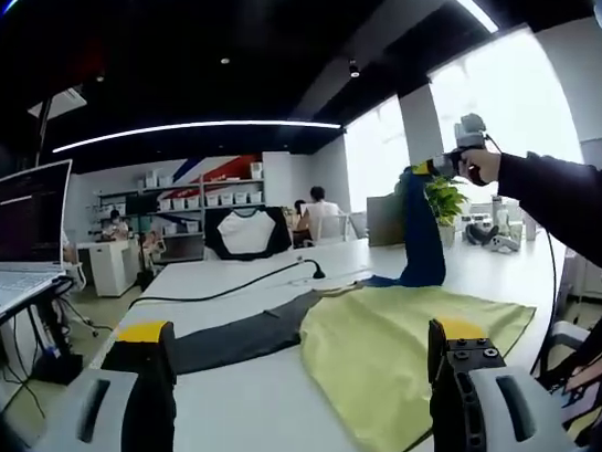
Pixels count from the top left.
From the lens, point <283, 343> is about 0.322 m away.
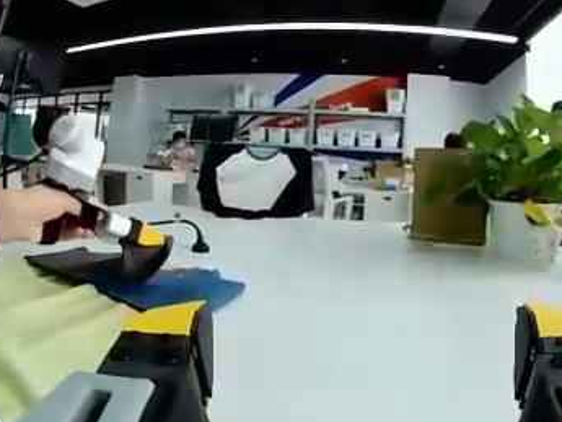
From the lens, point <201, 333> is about 0.108 m away.
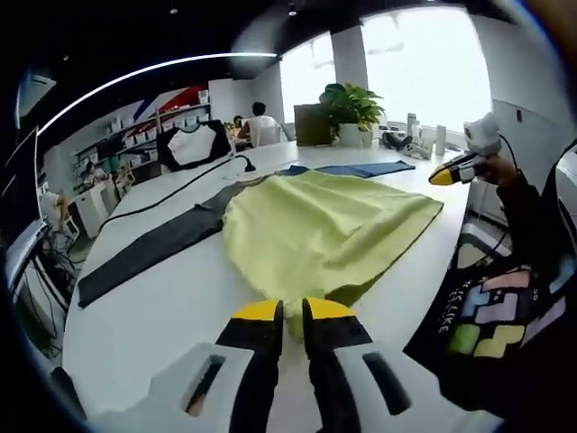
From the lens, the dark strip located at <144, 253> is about 0.236 m away.
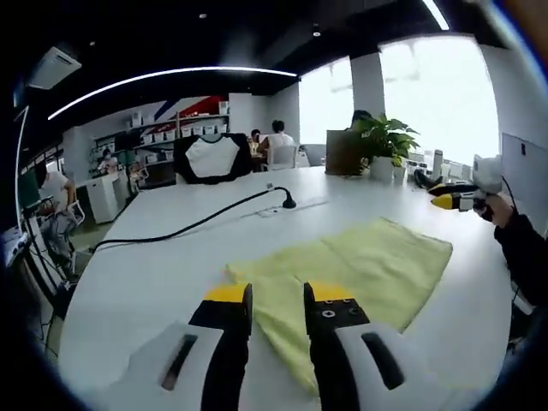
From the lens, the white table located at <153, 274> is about 0.220 m away.
